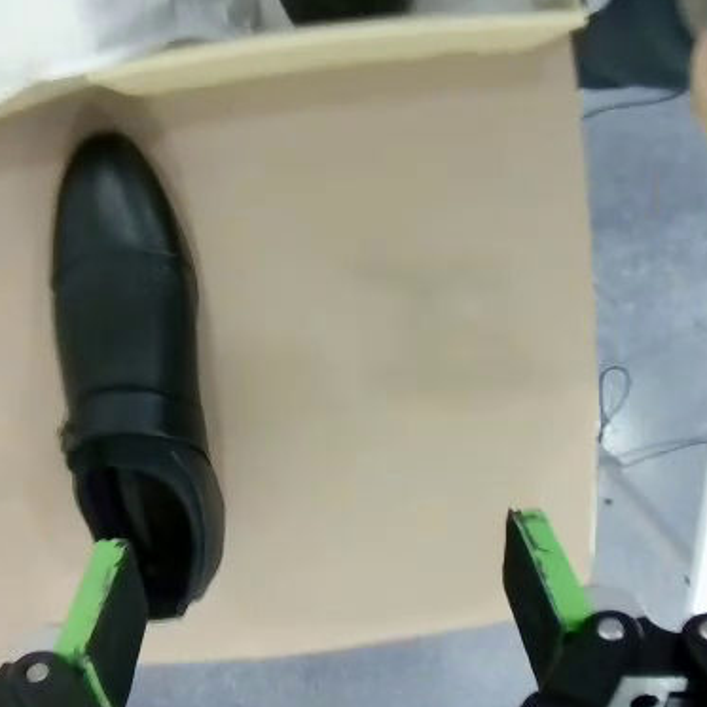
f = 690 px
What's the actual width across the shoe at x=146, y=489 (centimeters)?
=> Something like 7.2 cm.
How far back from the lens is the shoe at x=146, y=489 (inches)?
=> 13.7 in, roughly.
